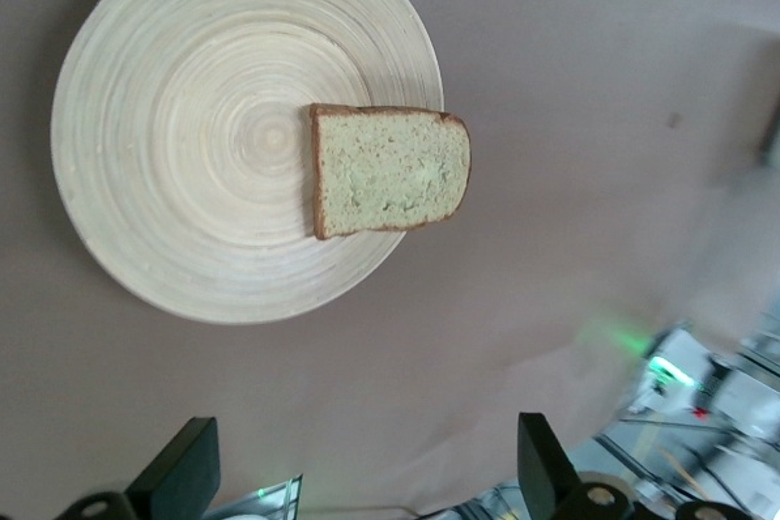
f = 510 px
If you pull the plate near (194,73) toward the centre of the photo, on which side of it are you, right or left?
Right.
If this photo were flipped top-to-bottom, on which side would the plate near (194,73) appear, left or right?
Left.
